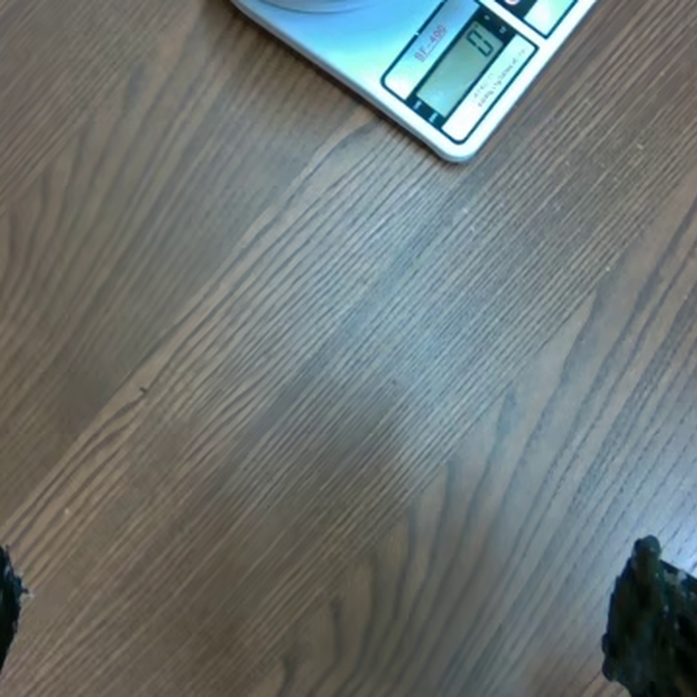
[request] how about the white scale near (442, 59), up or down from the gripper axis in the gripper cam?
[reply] Up.
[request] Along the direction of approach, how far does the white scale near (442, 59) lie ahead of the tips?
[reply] 29.3 cm.
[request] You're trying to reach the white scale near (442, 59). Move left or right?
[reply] Right.
